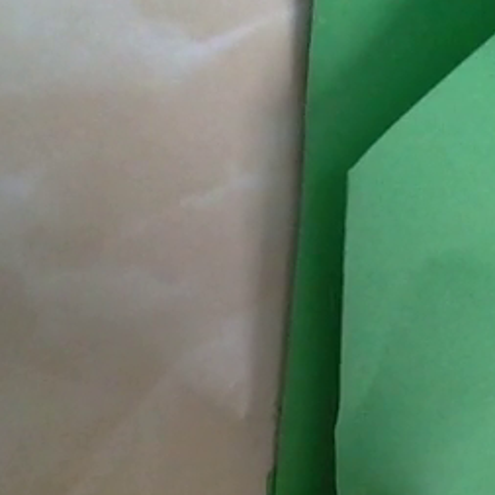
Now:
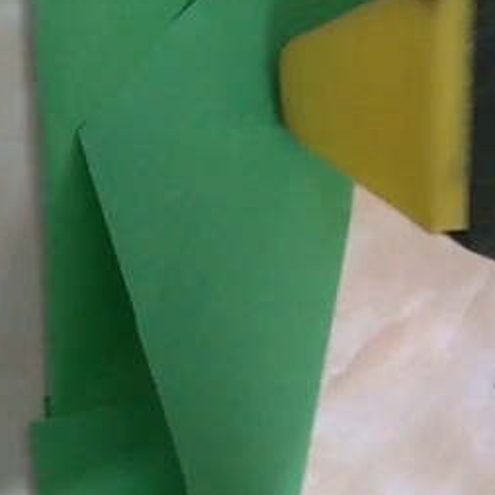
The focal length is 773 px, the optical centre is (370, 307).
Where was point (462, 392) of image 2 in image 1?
out of view
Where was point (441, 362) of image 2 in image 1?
out of view
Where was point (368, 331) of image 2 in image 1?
out of view
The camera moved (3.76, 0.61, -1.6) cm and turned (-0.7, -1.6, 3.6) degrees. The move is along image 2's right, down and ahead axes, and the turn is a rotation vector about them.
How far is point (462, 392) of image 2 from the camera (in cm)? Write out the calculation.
Same point in image 1: out of view, so can't triangulate
Depth ≈ 16.8 cm
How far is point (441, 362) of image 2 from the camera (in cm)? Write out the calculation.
Same point in image 1: out of view, so can't triangulate
Depth ≈ 16.2 cm
